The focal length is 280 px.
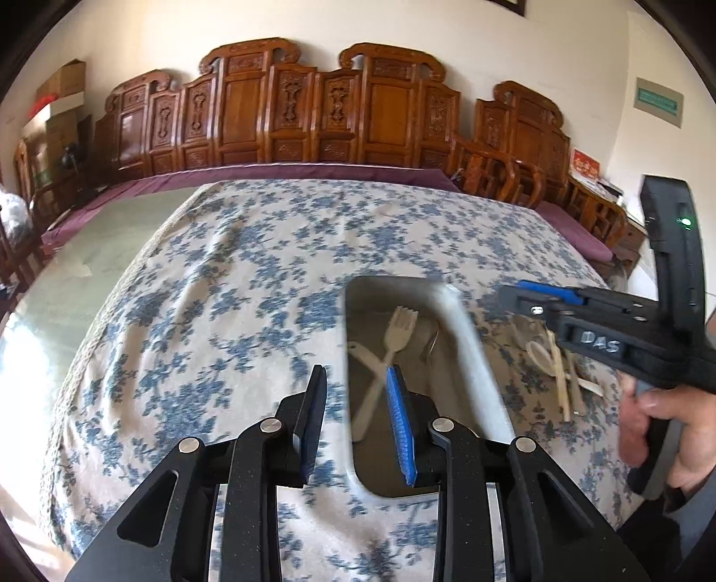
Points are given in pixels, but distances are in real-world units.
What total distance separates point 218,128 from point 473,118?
129.5 cm

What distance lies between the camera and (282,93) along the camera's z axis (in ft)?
3.190

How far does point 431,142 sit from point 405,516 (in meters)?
1.405

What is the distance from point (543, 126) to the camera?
105.9cm

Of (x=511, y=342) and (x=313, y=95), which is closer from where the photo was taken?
(x=511, y=342)

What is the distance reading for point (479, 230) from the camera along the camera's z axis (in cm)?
52.6

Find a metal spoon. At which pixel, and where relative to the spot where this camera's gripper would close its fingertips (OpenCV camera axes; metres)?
(431, 347), offset (0.080, 0.011, 0.157)

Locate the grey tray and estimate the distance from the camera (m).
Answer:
(465, 358), 0.251 m

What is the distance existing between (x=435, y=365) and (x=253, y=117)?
1.333 m

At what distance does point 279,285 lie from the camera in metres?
0.341

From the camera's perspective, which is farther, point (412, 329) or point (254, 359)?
point (412, 329)

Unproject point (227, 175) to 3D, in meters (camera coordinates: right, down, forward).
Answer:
(-0.556, -0.552, 0.987)

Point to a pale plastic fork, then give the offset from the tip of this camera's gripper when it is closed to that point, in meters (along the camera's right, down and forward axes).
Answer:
(394,340), offset (0.039, 0.002, 0.154)

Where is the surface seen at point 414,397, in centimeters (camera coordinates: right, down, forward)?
(2.0, 3.3, 9.4)

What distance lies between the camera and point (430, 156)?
118.2 centimetres

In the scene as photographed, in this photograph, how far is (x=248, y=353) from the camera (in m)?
0.261

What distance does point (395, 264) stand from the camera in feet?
1.299

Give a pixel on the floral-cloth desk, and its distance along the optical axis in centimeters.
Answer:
[215,313], 29.3 centimeters

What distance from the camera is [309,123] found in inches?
41.85

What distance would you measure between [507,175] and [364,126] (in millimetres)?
709
